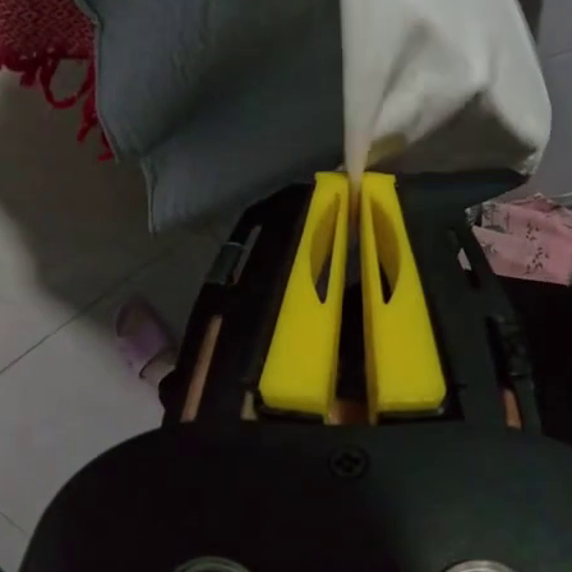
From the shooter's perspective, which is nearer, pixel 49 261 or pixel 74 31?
pixel 74 31

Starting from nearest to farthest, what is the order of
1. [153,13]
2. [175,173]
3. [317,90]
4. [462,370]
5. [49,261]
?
[462,370], [153,13], [317,90], [175,173], [49,261]

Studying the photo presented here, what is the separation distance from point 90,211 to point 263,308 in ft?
2.391

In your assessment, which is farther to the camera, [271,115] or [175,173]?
[175,173]

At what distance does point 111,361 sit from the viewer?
0.732 m

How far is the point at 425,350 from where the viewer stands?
0.236 feet

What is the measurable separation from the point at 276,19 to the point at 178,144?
154 millimetres

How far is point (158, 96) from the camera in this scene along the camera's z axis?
0.198 meters

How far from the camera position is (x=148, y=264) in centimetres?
76.2

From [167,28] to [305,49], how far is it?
0.243 ft

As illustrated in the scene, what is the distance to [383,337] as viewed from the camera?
0.246 feet

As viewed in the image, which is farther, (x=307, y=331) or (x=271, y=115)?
(x=271, y=115)

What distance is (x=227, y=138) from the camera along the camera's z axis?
246 millimetres

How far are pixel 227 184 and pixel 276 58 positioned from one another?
14.4 centimetres

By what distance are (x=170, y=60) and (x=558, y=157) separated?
1.278 meters

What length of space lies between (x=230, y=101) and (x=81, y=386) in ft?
2.312

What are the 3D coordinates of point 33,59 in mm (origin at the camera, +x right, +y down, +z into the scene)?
(-213, -159, 214)

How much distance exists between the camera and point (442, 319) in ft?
0.246

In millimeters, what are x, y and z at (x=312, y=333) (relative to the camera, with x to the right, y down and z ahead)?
(5, 10, 78)

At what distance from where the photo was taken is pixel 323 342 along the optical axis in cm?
7.6

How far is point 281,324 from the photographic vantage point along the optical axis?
0.080m

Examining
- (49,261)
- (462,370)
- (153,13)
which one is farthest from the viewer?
(49,261)

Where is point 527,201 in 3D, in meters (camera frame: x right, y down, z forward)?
(0.804, -0.246, 1.002)
